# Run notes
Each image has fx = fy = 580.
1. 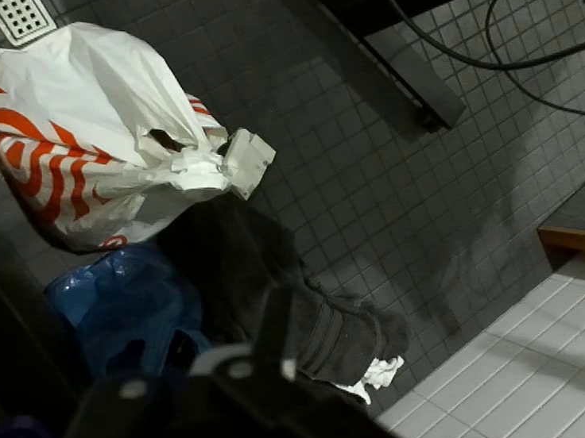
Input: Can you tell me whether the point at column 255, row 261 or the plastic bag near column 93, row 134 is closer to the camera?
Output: The plastic bag near column 93, row 134
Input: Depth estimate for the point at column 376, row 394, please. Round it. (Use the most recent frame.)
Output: 1.4 m
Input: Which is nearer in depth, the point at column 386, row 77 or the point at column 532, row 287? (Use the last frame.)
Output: The point at column 386, row 77
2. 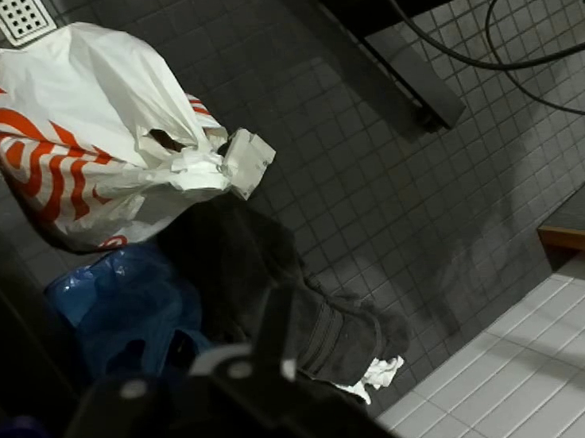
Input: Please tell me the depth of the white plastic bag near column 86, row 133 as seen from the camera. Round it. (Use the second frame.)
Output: 0.8 m
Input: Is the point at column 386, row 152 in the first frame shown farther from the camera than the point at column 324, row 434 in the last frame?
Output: Yep
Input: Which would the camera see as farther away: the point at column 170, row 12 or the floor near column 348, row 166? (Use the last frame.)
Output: The floor near column 348, row 166
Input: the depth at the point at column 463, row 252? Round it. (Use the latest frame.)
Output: 1.4 m
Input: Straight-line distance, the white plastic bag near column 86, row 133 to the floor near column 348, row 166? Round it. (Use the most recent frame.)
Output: 0.6 m
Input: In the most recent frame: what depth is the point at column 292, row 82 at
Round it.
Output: 1.2 m
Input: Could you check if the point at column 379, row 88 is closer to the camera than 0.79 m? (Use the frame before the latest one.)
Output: Nope
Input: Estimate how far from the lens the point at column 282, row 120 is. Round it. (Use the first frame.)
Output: 1.2 m
